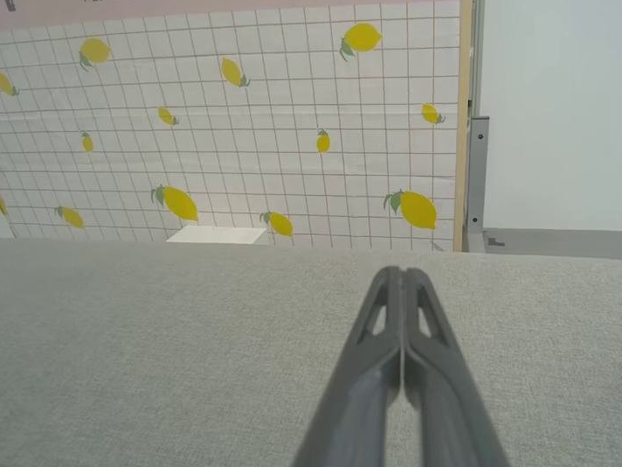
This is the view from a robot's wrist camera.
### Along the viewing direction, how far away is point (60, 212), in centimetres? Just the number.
127.3

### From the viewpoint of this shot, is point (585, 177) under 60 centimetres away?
no

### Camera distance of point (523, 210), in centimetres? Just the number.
101.8

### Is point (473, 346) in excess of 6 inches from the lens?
yes

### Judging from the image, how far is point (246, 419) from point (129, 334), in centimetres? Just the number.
14.7

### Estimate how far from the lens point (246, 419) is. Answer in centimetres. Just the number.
27.9

